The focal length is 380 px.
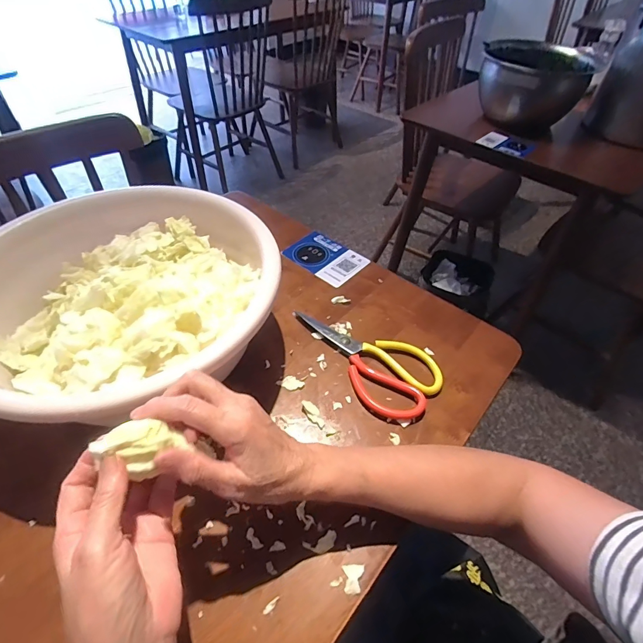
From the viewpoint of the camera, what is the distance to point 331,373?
478mm

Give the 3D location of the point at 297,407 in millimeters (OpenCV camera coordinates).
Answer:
(-27, 99, 444)

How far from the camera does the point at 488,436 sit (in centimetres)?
128.6

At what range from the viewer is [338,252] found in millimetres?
645

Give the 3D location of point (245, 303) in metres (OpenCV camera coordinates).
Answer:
(-0.079, -0.018, 0.395)

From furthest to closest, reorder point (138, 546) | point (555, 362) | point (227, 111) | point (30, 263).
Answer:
point (227, 111)
point (555, 362)
point (30, 263)
point (138, 546)

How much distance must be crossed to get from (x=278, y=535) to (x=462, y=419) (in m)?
0.236

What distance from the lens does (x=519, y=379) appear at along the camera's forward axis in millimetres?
1448

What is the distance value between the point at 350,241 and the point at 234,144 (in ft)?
4.093

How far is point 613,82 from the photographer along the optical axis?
1.022m

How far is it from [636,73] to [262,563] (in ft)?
4.368

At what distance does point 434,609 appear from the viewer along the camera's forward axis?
0.492 meters

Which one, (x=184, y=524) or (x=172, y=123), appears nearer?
(x=184, y=524)

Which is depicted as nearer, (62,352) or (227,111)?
(62,352)

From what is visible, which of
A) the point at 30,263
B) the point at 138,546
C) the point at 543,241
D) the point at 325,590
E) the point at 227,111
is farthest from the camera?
the point at 227,111

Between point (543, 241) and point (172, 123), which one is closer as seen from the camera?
point (543, 241)

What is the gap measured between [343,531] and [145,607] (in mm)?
186

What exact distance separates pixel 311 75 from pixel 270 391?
2.396 meters

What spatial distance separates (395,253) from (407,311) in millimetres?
1028

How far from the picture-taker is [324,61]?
2321 mm

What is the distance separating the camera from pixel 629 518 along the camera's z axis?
261 mm

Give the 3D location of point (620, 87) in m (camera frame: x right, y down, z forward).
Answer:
(0.791, -0.620, 1.012)

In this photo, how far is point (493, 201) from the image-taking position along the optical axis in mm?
1665
